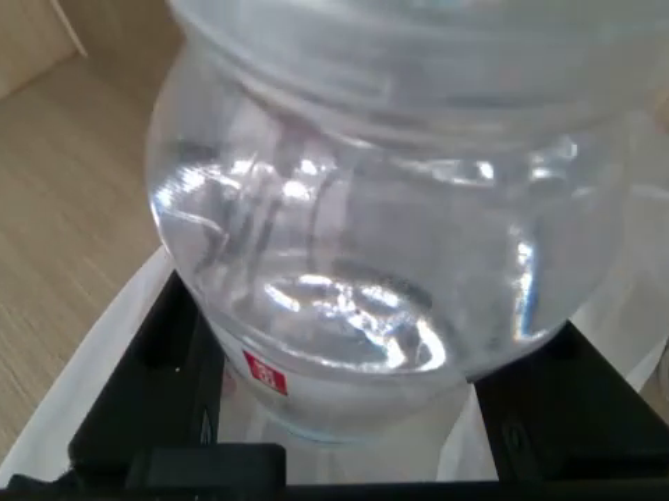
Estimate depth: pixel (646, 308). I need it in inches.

12.5in

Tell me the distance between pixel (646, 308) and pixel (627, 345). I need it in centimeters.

3.4cm

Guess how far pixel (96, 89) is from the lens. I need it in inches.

17.0in

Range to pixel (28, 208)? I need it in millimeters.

361mm

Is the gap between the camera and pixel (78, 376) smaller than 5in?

No

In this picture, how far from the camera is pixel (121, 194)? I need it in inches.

14.5in

